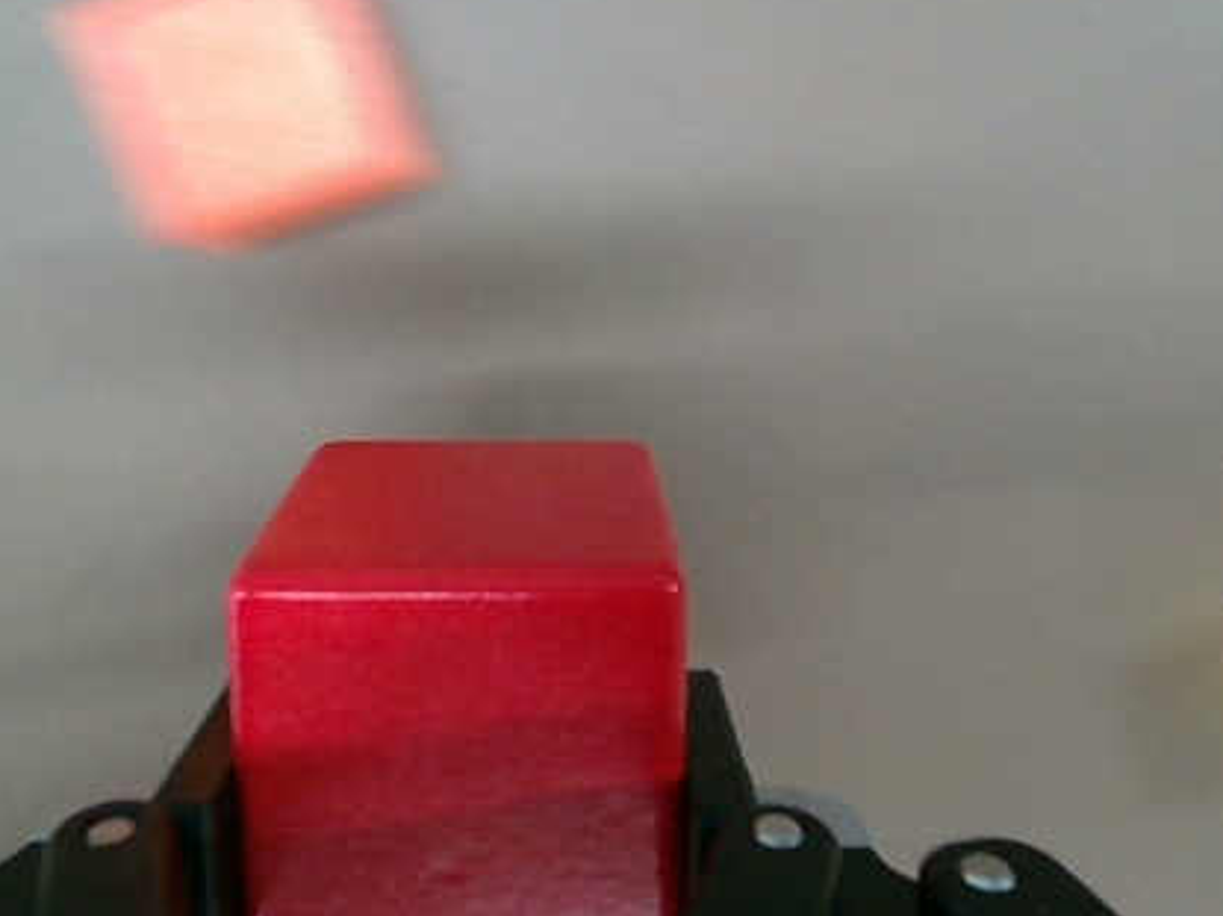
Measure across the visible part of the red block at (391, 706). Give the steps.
Real span ~ 5.1 cm
Endpoints: (234, 706), (682, 706)
Span in pixels = 682 - 234 = 448 px
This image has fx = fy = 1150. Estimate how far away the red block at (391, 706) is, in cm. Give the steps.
Distance from the camera = focal length * real span / span in pixels = 1150 * 5.1 / 448 = 13.1 cm
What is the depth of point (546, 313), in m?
0.29
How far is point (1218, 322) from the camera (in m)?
0.32
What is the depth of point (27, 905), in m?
0.11
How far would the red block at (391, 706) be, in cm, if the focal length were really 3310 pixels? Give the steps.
Distance from the camera = focal length * real span / span in pixels = 3310 * 5.1 / 448 = 37.7 cm
